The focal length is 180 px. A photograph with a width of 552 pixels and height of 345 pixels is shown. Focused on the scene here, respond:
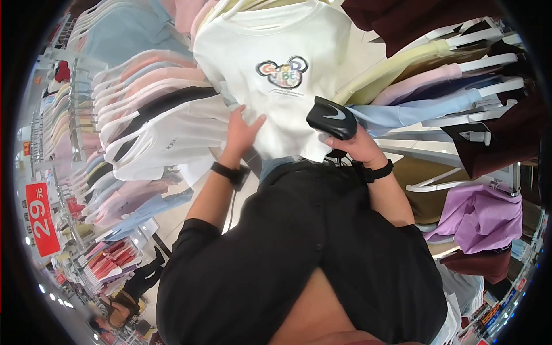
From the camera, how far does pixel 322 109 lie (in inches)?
11.89

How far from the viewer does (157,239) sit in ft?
5.557

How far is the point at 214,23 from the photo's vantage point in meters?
0.247

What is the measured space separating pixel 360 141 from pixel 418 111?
0.169 m

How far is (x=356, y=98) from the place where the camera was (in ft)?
1.072

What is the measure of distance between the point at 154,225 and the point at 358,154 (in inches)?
86.32

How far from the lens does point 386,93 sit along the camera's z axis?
224 millimetres

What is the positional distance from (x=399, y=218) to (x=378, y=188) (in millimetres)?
85

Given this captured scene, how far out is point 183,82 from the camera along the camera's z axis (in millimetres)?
398

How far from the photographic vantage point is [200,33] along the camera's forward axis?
0.274 m

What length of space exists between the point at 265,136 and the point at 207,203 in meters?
0.334

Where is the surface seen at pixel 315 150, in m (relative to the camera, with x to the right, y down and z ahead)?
(0.073, -0.043, 0.389)

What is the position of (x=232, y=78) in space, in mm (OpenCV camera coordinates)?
(-144, -258, 438)

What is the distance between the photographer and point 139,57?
1.031 feet

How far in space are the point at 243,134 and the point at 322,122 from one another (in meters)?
0.191

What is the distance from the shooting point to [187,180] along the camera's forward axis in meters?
1.497

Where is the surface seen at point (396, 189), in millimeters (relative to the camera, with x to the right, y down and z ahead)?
(255, 43, 339)
